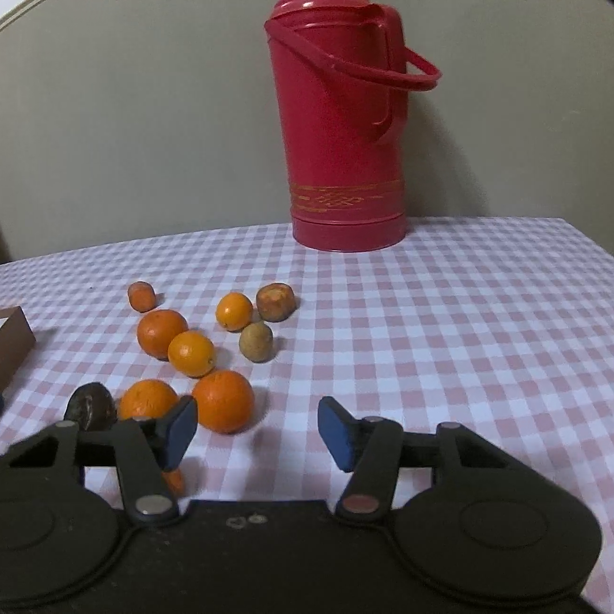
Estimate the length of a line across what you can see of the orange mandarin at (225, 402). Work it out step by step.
Actual size: about 3.8 cm
Edge pixels: (217, 371), (233, 433)
Size in pixels = sqrt((233 - 217)^2 + (433 - 371)^2) = 64 px
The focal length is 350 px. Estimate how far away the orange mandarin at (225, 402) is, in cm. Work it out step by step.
Distance = focal length * actual size / size in pixels = 350 * 3.8 / 64 = 20.8 cm
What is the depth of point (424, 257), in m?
0.360
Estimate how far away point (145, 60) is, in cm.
42.2
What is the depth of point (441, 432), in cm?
8.2
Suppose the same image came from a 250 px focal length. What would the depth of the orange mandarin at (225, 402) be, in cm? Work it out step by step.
Distance = focal length * actual size / size in pixels = 250 * 3.8 / 64 = 14.8 cm
